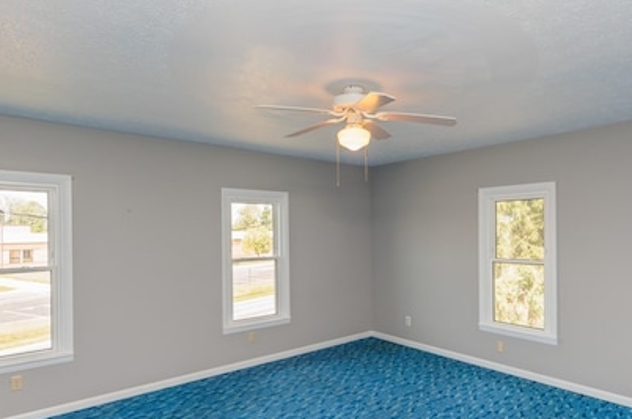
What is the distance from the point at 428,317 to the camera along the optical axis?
222 inches

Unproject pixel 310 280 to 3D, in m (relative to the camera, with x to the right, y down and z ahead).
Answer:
(-0.05, 0.92, 5.84)

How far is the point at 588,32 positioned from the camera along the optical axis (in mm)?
2174

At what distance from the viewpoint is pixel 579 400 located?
3863 millimetres

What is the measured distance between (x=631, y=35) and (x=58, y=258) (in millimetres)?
4484

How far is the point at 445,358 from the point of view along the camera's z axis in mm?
5289

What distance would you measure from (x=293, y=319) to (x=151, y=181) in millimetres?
2308

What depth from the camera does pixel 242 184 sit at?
5.32m

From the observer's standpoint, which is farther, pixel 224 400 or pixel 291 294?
pixel 291 294

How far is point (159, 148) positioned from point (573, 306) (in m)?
4.35

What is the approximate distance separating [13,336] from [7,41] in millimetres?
2628

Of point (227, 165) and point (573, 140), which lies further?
point (227, 165)

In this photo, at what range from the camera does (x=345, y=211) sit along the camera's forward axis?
6238 millimetres

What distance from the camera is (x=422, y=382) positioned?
178 inches

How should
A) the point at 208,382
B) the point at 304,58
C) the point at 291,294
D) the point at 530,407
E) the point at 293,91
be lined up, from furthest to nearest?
the point at 291,294, the point at 208,382, the point at 530,407, the point at 293,91, the point at 304,58

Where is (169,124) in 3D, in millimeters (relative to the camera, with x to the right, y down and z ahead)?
(-1263, -726, 4201)

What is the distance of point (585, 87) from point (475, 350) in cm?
322

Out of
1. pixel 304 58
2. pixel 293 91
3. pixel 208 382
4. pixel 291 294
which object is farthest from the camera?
pixel 291 294

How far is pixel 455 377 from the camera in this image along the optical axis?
463 centimetres

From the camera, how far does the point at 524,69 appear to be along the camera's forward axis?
2.70m

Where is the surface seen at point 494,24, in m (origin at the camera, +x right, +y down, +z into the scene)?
(0.84, -0.86, 2.13)

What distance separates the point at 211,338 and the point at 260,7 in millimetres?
3811
